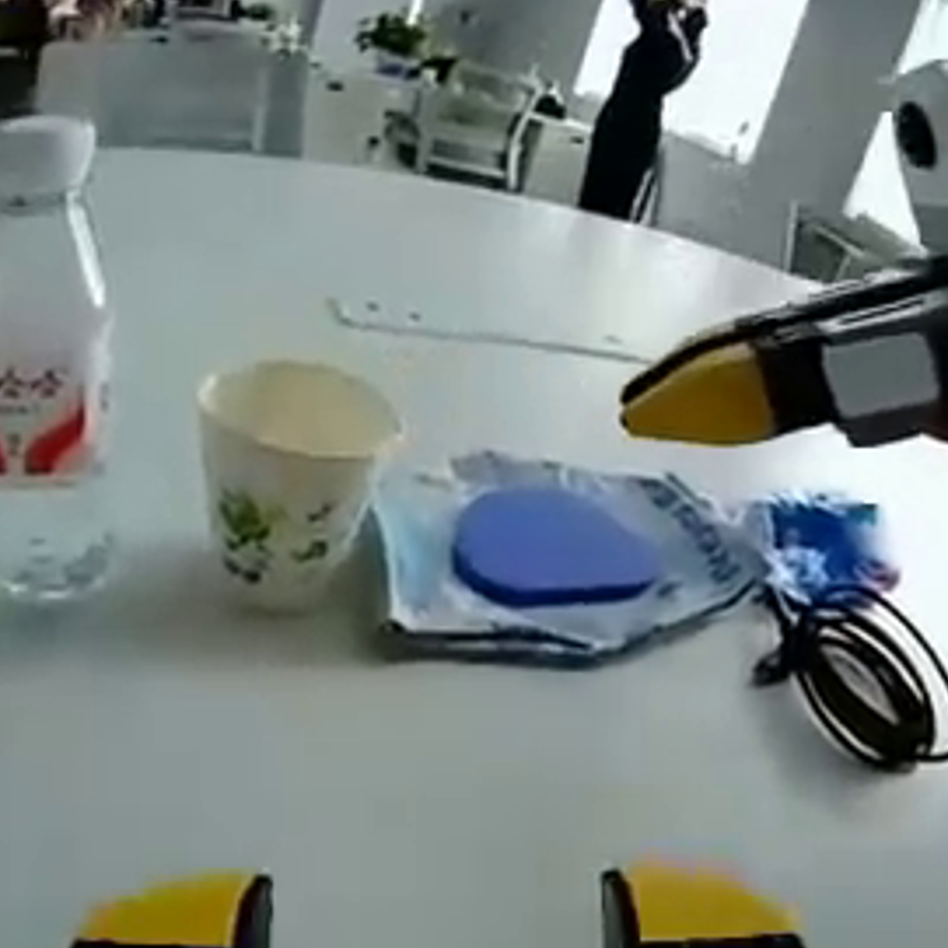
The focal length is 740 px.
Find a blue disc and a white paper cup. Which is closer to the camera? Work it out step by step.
Blue disc: at (529, 543), depth ≈ 34.5 cm
White paper cup: at (295, 491), depth ≈ 24.5 cm
Depths: 24.5 < 34.5
Answer: white paper cup
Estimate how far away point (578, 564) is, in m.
0.344
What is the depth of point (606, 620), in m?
0.327
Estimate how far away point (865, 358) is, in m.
0.170
